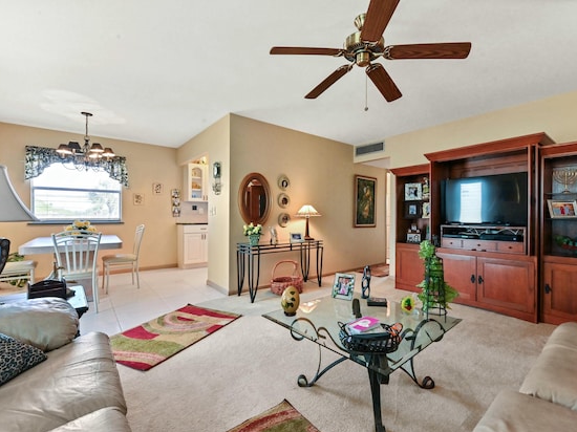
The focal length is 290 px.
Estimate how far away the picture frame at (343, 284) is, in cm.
249.4
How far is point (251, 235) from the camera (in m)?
4.03
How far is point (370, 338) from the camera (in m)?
1.52
